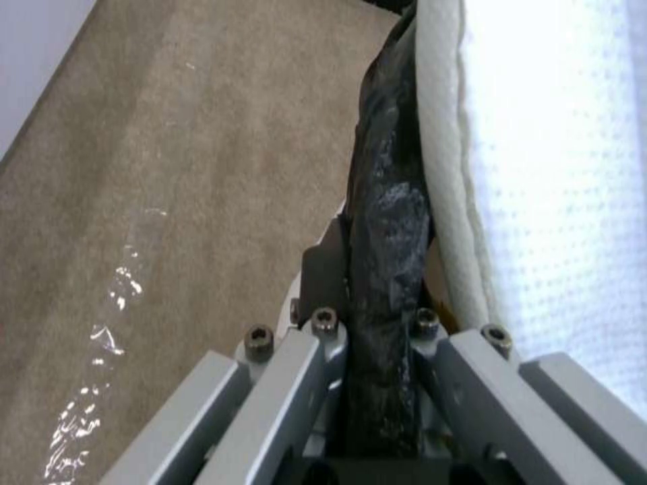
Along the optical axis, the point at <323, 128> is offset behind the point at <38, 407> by 31.8 cm.
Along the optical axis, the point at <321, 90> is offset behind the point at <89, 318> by 30.9 cm.
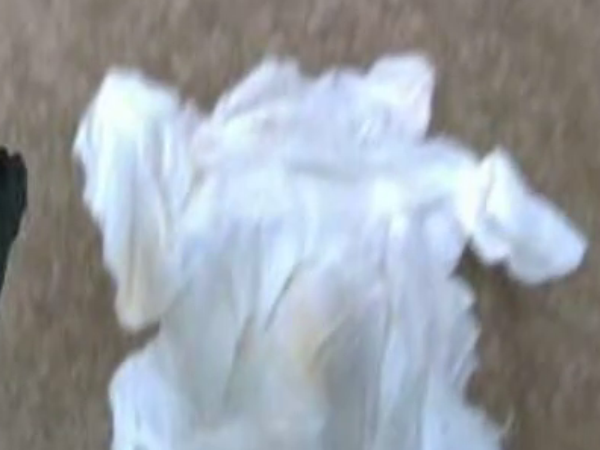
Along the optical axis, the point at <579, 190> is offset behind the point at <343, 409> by 3.4 cm.
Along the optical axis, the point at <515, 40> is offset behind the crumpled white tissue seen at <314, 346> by 4.4 cm.
